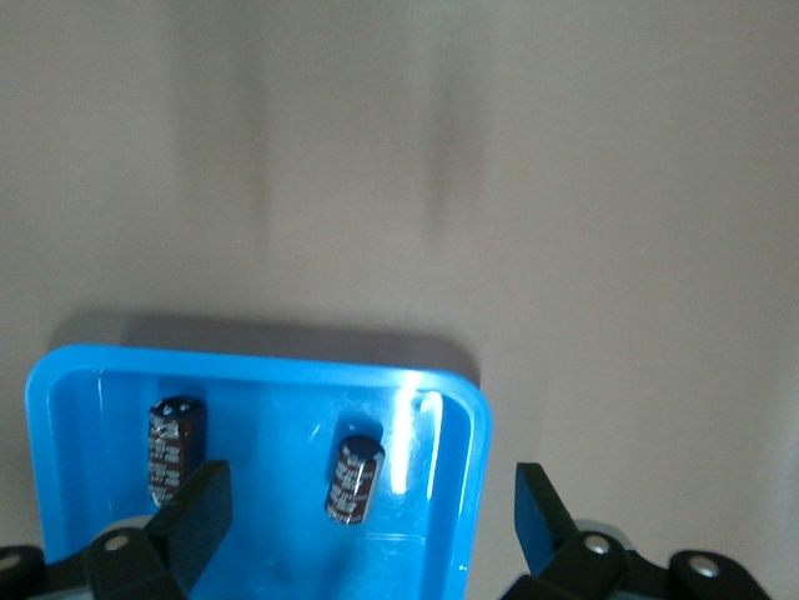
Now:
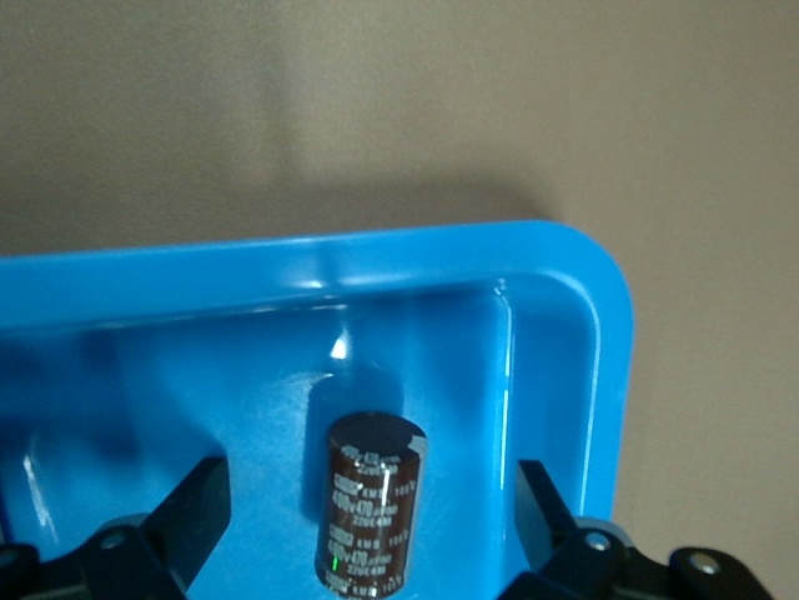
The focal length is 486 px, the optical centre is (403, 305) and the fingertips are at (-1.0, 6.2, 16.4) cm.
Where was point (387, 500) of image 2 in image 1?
[359, 478]
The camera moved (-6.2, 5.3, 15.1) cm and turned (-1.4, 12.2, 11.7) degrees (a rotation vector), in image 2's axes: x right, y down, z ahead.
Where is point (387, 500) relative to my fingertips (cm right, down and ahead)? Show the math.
In image 1: (359, 478)
Lens distortion: small
Without the rotation = (359, 478) rotated by (1.4, -12.2, -11.7) degrees = (289, 487)
Shift in x = 289 − 387 = -98 px
Pixels from centre = 289 − 403 = -114 px
Depth = (focal length × move right − pixels from centre × move ahead) ÷ shift = (486 × (-6.2) − (-114) × 15.1) ÷ (-98) = (-3013.2 − (-1721.4)) ÷ (-98) = -1291.8 ÷ (-98) = 13.2 cm
Right of the camera = (x − centre x) × depth ÷ focal length = (387 − 403) × 13.2 ÷ 486 = -0.4 cm
Down from the camera = (y − centre y) × depth ÷ focal length = (500 − 305) × 13.2 ÷ 486 = 5.3 cm
Offset = (right, down, depth) − fingertips = (-0.4, 5.3, 13.2) − (-1.0, 6.2, 16.4) = (0.6, -0.9, -3.2) cm
Would the fingertips close on that exact spot? maybe
